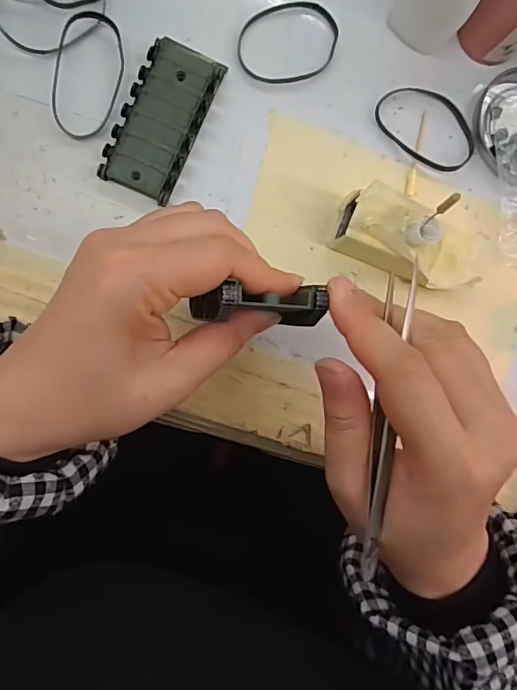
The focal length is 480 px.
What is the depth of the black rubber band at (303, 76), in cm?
30.4
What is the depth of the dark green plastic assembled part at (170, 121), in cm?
28.5
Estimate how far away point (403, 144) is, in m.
0.32
